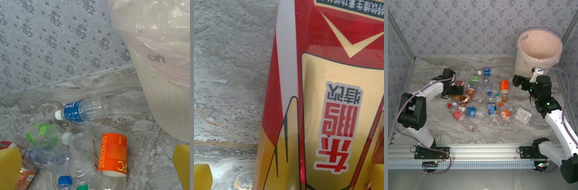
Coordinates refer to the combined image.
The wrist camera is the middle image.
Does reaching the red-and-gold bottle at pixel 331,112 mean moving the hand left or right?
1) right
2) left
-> 1
